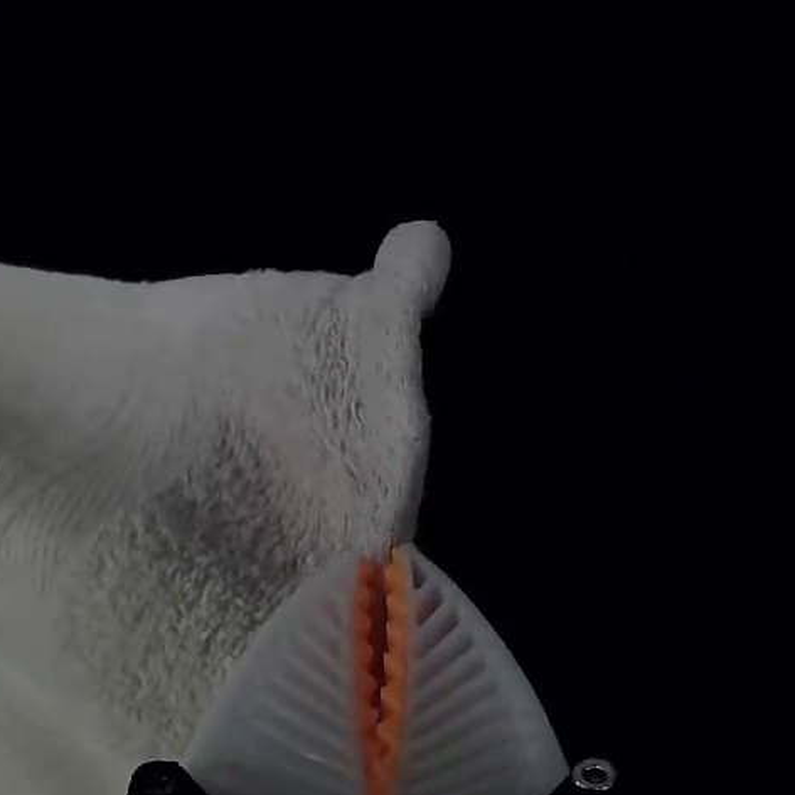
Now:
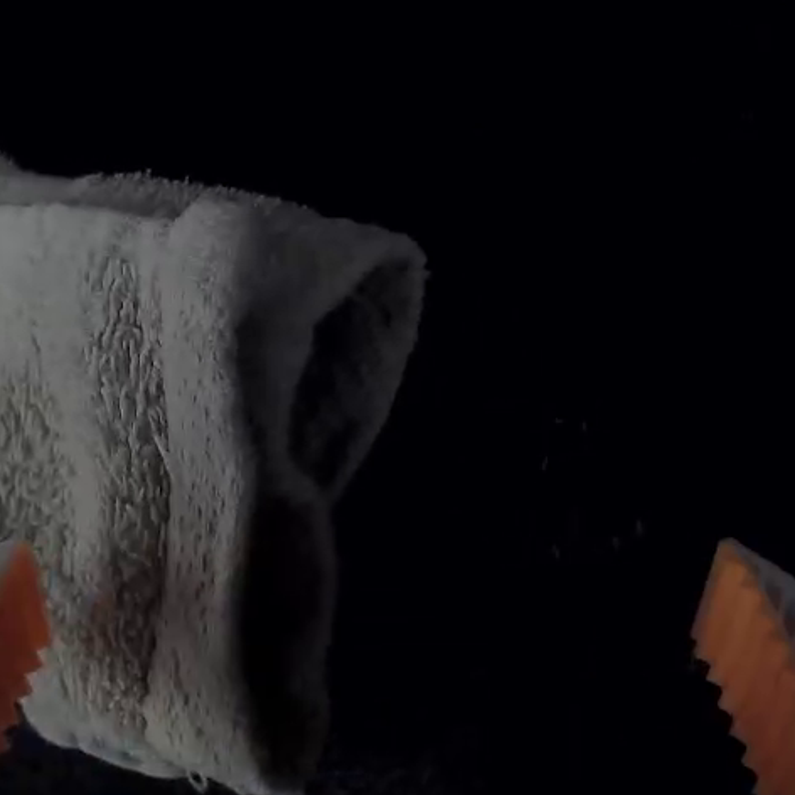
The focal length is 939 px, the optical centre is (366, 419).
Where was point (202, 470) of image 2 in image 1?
moved
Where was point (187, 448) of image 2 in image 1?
moved
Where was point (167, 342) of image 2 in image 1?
moved
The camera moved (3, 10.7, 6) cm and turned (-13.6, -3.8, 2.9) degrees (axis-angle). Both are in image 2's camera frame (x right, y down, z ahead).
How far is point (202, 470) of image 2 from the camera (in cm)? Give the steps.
In image 1: it moved, so can't triangulate
Depth ≈ 10.7 cm
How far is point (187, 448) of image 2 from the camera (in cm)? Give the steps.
In image 1: it moved, so can't triangulate
Depth ≈ 10.8 cm
